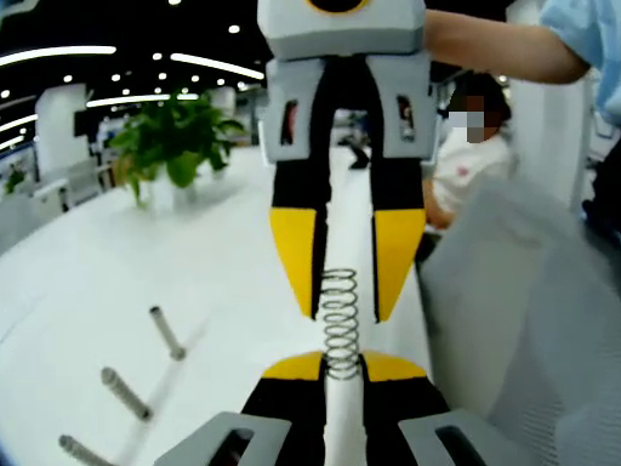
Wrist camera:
- the surface at x=197, y=336 z-depth (centimeters): 23.0
- range to the surface at x=178, y=246 (centimeters): 41.1
- the surface at x=137, y=333 range from camera (centimeters): 22.5
- true distance the surface at x=178, y=246 to the surface at x=290, y=17 (centimeters): 41.2
- camera proximity the surface at x=290, y=17 vs the surface at x=222, y=72: surface at x=290, y=17
